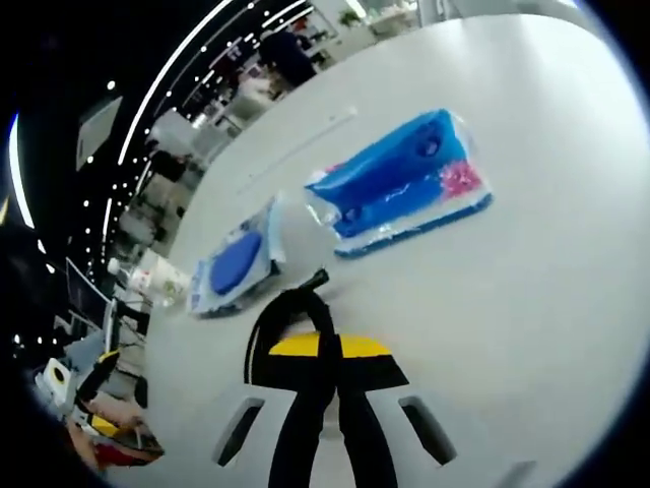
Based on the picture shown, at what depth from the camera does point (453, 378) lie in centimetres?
8.5

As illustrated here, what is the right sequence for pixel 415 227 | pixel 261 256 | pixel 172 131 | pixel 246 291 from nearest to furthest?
pixel 415 227 → pixel 246 291 → pixel 261 256 → pixel 172 131

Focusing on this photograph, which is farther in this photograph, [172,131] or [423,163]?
[172,131]

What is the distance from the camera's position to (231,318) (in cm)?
22.0

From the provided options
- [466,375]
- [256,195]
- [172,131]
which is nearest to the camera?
[466,375]

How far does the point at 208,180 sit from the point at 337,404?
853 mm

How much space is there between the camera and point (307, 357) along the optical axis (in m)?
0.082

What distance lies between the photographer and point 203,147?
7.525ft

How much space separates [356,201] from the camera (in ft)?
0.570

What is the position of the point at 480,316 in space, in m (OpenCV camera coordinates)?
(0.085, 0.043, 0.094)

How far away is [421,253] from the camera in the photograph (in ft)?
0.446

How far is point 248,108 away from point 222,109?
1264 mm

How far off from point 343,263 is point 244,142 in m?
0.703

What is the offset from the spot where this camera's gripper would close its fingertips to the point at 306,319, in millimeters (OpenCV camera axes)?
(-30, 8, 33)

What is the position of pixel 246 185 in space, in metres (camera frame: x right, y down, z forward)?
(-0.166, -0.108, 0.399)

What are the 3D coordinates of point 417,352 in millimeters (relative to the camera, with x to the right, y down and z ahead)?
(51, 66, 105)

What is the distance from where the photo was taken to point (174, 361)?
262mm

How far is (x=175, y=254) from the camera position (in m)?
0.537

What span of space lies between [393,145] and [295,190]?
158mm

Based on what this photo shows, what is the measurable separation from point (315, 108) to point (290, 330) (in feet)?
1.469

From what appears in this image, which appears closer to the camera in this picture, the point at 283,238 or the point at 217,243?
the point at 283,238

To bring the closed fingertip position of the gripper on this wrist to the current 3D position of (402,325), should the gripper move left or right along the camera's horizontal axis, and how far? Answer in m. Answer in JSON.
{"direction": "right", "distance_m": 0.034}

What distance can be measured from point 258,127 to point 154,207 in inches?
185.47

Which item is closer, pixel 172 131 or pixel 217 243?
pixel 217 243

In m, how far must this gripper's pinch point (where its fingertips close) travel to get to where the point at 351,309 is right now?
0.019

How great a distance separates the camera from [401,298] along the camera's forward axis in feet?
0.423

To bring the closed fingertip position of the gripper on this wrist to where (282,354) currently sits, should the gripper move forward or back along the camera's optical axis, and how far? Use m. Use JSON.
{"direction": "back", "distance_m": 0.045}
